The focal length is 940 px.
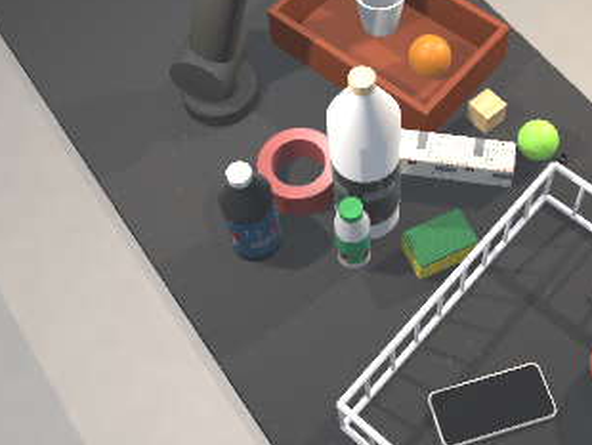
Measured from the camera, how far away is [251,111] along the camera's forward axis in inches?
54.58

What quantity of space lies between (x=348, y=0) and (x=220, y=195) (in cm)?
47.2

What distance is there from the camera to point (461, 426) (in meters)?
1.139

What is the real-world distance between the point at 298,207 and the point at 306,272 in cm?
9.0

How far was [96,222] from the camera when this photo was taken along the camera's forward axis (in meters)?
2.398

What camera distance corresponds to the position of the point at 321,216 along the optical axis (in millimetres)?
1299

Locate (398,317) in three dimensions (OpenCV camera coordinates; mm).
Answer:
(133, 123, 1220)

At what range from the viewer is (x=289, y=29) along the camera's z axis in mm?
1376

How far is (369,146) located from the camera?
3.508ft

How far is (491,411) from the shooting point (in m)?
1.144

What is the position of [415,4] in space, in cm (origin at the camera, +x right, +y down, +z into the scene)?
(18.7, -34.2, 144.3)

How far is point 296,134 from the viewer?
1.308 meters

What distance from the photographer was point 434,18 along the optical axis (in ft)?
4.699

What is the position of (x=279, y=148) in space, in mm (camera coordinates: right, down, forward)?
(-23, -104, 1305)
